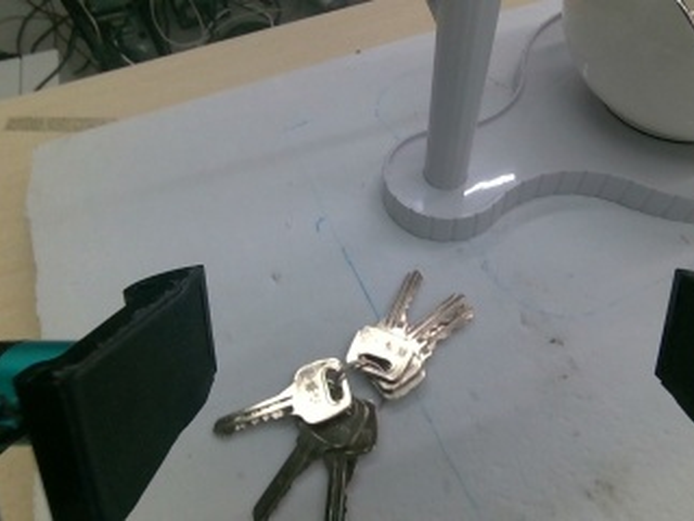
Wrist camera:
[INFO] less depth (point (x=560, y=307) vs point (x=421, y=483)): Point (x=421, y=483)
[INFO] the white foam mat at (x=603, y=435) distance from lens: 6.3 in
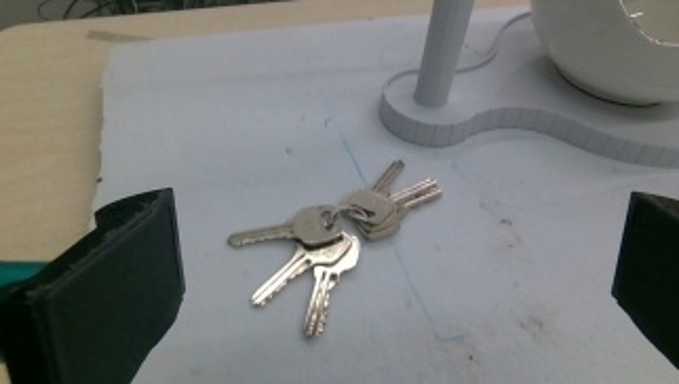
[INFO] less depth (the white stand at (x=559, y=125) vs the upright post at (x=450, y=15)): The upright post
[INFO] point (x=327, y=155) distance from lens: 9.9 in
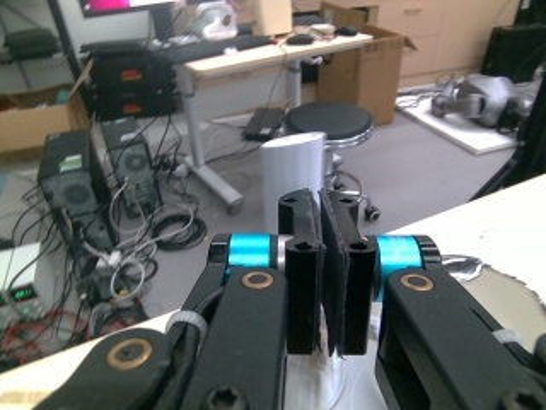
[INFO] less depth (point (x=430, y=156) vs point (x=321, y=108)): Point (x=321, y=108)
[INFO] point (x=144, y=67) distance from lens: 96.3 in
